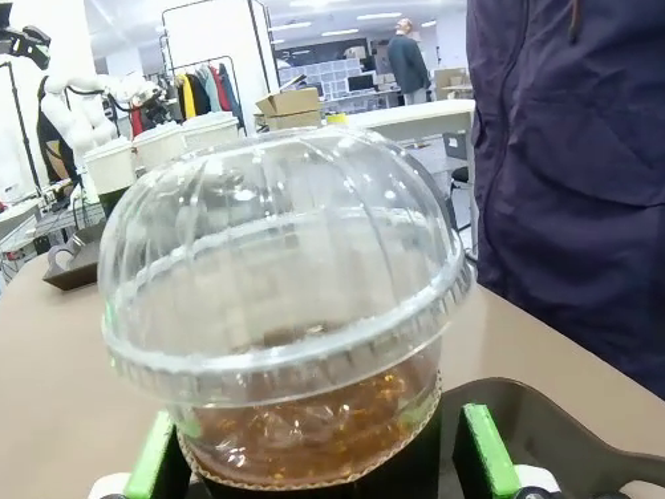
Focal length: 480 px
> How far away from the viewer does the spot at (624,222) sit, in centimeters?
38.5 cm
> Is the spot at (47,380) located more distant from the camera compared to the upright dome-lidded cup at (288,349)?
Yes
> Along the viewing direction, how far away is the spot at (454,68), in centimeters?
653.2 cm
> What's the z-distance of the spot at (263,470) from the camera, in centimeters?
9.2 cm
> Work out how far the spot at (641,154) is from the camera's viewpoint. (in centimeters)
35.8 cm
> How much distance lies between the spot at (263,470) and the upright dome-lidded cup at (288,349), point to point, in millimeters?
31 mm
